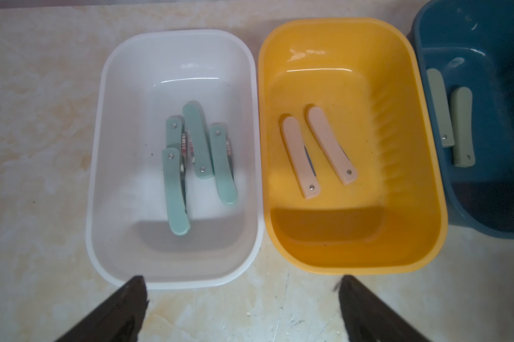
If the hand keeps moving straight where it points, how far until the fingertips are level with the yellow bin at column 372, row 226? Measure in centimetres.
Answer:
12.3 centimetres
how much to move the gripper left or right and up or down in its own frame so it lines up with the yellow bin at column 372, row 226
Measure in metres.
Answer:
Right: 0.158 metres; down: 0.072 metres
